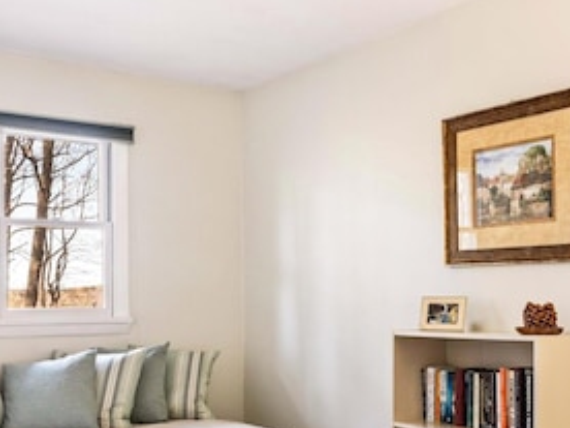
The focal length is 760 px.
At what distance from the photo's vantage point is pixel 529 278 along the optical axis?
9.26ft

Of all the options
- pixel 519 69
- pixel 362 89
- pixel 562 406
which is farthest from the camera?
pixel 362 89

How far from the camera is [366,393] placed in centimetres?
347

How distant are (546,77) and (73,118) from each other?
225 cm

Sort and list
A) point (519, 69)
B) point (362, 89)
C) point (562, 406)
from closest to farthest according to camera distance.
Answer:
point (562, 406) → point (519, 69) → point (362, 89)

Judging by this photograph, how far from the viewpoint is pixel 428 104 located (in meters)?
3.29

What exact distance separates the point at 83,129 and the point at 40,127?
0.70ft

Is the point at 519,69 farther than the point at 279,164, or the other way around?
the point at 279,164

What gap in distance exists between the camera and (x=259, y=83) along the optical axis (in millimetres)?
4274

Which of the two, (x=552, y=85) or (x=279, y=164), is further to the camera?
(x=279, y=164)

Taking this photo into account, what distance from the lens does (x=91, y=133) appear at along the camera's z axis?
12.8ft

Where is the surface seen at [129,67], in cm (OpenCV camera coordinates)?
(-78, -73, 396)

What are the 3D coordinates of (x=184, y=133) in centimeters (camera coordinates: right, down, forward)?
(-55, -43, 425)

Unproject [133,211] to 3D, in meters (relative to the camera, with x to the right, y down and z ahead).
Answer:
(-0.80, 0.00, 4.04)

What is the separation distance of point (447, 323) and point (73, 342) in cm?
188

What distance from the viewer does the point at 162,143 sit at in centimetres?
416

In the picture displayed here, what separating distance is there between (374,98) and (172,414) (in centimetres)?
178

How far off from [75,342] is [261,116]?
158cm

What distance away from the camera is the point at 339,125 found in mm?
3748

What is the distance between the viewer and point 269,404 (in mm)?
4068

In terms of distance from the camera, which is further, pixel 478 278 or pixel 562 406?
pixel 478 278

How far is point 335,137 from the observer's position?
12.4 ft

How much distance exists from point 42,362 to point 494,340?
2.02 meters
